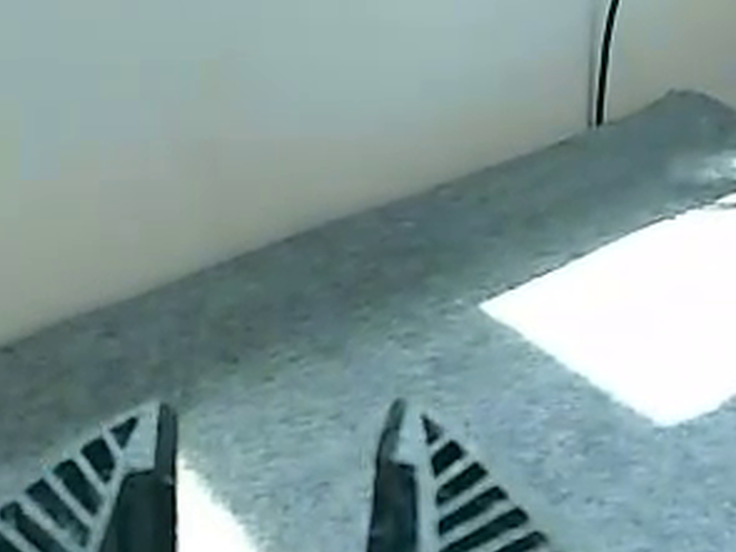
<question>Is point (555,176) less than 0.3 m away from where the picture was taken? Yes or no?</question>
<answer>no</answer>
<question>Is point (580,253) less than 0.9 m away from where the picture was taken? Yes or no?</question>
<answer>yes</answer>
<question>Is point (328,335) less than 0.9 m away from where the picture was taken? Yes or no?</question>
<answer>yes</answer>
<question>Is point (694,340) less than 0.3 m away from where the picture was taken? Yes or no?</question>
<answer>no</answer>
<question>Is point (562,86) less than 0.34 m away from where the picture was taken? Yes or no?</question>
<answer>no</answer>
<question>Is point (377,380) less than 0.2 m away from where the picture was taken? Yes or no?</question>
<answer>no</answer>
